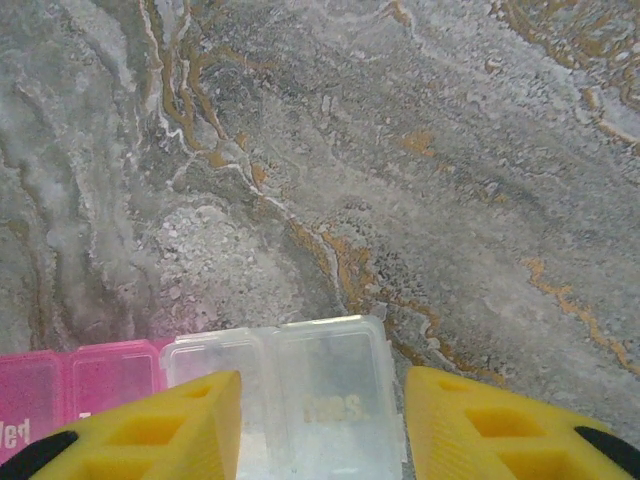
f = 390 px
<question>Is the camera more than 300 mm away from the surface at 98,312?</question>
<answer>no</answer>
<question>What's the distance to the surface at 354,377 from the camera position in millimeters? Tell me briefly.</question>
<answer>From the viewpoint of this photo, the surface at 354,377 is 98 mm away.</answer>
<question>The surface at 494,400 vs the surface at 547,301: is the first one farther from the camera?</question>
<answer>no</answer>
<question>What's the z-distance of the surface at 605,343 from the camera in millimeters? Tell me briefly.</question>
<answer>From the lens, the surface at 605,343 is about 100 mm away.</answer>
